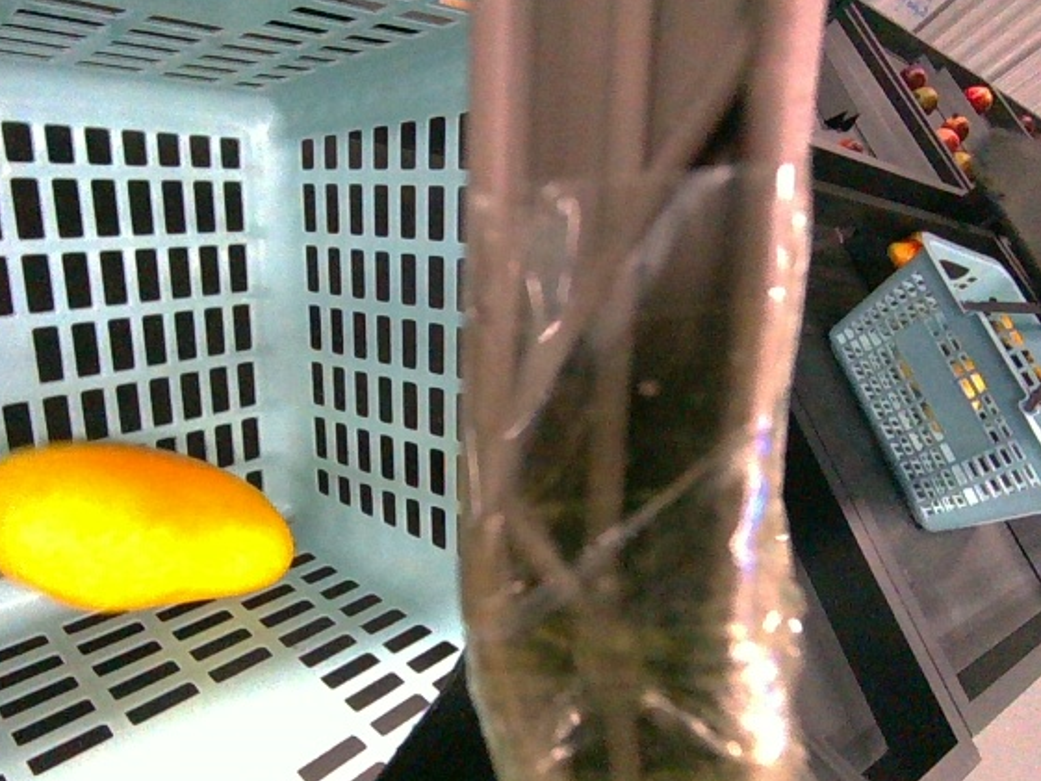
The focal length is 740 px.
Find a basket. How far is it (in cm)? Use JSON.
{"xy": [941, 371], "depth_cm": 103.0}
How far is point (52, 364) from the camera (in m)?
0.264
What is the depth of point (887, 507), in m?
1.029
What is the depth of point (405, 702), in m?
0.250
